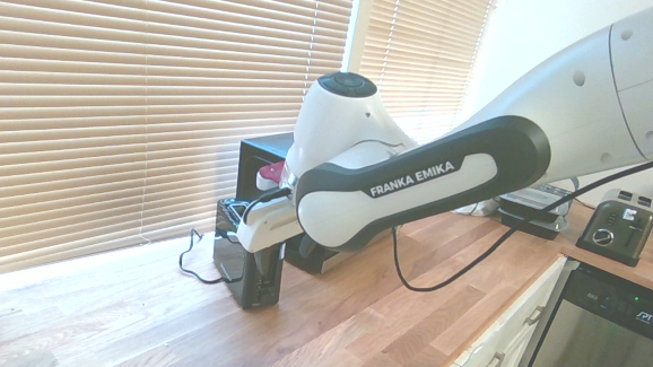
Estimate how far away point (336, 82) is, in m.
0.509
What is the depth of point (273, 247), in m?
0.684
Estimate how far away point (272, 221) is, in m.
0.612
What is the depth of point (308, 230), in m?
0.483
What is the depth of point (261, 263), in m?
0.713
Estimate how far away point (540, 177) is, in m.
0.361
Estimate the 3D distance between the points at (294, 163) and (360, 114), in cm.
11.5
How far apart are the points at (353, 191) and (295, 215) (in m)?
0.215
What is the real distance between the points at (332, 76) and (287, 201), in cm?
17.8
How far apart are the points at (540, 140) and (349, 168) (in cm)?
17.7
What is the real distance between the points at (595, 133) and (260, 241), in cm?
41.7
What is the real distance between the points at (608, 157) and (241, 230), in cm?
43.1
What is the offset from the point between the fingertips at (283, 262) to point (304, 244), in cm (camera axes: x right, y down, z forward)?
3.6, -3.0, 0.5
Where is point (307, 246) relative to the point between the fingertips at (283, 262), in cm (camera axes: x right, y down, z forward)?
4.2, -2.7, -0.1
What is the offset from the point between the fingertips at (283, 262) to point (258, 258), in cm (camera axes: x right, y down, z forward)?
-3.6, -1.1, -5.0
